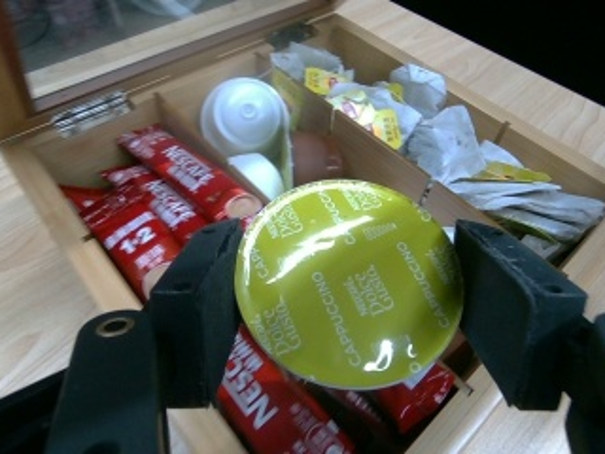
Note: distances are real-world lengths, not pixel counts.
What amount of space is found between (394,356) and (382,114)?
197mm

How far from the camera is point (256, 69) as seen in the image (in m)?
0.259

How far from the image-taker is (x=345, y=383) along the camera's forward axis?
2.84 inches

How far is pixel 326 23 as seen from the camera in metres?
0.283

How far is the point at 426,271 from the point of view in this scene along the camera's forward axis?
84mm

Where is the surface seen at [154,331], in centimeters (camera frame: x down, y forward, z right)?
(1.7, 6.6, -2.4)

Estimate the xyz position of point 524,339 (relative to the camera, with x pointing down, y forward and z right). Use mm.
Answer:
(19, 67, 37)

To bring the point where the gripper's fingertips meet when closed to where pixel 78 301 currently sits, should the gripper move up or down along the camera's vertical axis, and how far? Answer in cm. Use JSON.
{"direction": "down", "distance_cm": 3.4}

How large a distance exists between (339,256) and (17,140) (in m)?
0.188

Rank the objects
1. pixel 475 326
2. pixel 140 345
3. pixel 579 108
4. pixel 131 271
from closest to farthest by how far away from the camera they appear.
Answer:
pixel 140 345 < pixel 475 326 < pixel 131 271 < pixel 579 108

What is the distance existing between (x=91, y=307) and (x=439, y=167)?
20.5 centimetres

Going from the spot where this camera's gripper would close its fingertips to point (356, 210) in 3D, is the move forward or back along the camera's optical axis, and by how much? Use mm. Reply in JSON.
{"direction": "back", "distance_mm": 24}

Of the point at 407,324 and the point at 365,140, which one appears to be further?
the point at 365,140

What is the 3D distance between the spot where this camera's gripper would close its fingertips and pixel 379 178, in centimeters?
11.9

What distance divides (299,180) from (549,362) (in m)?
0.158

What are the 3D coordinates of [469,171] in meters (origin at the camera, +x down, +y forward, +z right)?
(-0.028, 0.208, 0.086)

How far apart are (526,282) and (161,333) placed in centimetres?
6.2

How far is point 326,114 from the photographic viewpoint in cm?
23.2

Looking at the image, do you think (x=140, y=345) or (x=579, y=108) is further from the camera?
(x=579, y=108)

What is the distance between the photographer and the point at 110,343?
62 millimetres

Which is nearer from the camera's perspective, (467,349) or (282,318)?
(282,318)

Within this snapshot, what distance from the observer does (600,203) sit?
196 mm

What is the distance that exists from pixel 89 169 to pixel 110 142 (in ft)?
0.059

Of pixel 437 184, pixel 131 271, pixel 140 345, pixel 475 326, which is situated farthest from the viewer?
pixel 437 184

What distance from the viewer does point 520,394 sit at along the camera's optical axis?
2.68 inches

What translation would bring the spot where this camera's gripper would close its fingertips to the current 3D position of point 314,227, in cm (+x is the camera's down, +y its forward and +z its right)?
(-0.7, -2.6, -0.8)

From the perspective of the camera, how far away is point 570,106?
36.6 centimetres
